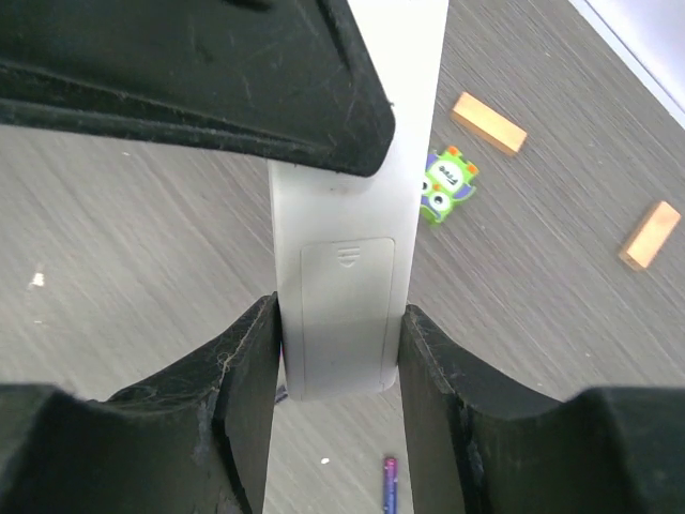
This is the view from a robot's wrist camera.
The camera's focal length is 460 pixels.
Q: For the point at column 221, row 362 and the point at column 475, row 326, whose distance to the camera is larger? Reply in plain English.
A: Seen from the camera, of the point at column 221, row 362 and the point at column 475, row 326 the further one is the point at column 475, row 326.
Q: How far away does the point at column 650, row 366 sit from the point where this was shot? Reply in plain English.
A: The range from the camera to the point at column 650, row 366 is 43.7cm.
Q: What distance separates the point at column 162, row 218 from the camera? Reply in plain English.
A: The camera depth at the point at column 162, row 218 is 40.2cm.
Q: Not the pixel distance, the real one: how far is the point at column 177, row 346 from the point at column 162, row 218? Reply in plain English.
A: Taking depth into account, the point at column 177, row 346 and the point at column 162, row 218 are 11.0cm apart.
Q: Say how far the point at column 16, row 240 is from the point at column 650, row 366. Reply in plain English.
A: The 3D distance between the point at column 16, row 240 and the point at column 650, row 366 comes to 58.1cm.
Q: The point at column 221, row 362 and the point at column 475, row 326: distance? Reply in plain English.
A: The real-world distance between the point at column 221, row 362 and the point at column 475, row 326 is approximately 36.3cm.
